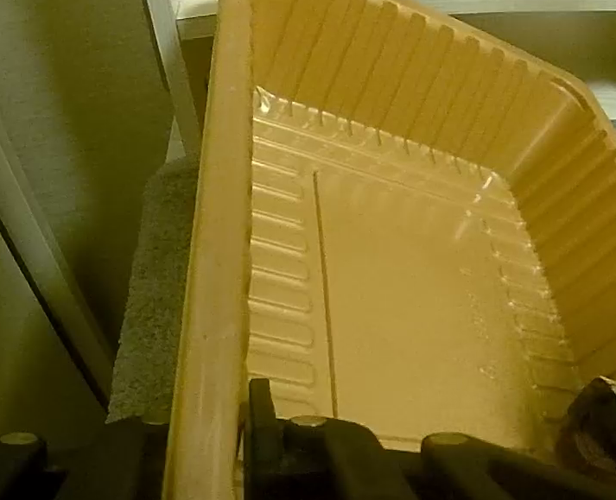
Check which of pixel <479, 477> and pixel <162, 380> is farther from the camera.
pixel <162, 380>
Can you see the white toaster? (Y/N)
N
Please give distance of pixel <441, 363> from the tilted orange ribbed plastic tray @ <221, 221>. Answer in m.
0.121 meters
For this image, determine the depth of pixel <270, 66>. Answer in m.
0.286 meters
